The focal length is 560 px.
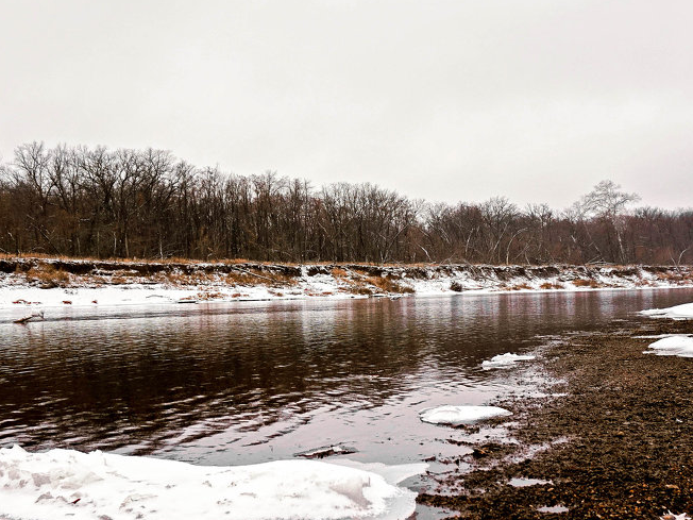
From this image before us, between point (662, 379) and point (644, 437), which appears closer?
point (644, 437)

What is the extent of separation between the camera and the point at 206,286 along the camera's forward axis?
65.6 metres

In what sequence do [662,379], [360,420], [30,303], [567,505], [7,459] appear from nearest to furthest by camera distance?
[567,505] < [7,459] < [360,420] < [662,379] < [30,303]

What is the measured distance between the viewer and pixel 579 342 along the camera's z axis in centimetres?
1952

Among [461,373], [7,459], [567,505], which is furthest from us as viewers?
[461,373]

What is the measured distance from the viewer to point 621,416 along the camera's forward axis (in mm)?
8771

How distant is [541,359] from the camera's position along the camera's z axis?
15.9 metres

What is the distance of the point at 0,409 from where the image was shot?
445 inches

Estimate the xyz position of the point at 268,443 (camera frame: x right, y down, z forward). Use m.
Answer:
(-1.17, 2.82, 8.58)

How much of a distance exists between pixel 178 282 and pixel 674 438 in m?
61.6

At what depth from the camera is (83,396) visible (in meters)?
12.6

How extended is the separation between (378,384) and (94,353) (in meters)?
11.1

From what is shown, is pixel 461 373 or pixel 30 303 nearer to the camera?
pixel 461 373

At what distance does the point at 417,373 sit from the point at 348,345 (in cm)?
695

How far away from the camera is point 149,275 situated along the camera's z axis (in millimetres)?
64071

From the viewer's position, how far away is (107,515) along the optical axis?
581 cm

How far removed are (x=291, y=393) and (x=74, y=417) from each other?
4235 millimetres

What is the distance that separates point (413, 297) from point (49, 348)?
165 ft

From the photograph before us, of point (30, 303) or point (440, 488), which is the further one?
point (30, 303)

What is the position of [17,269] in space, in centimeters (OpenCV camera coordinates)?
(-3229, 104, 5738)

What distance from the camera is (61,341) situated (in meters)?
22.9

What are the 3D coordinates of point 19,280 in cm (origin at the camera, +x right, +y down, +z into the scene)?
(-3110, 203, 5559)

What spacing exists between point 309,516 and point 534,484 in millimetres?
2487
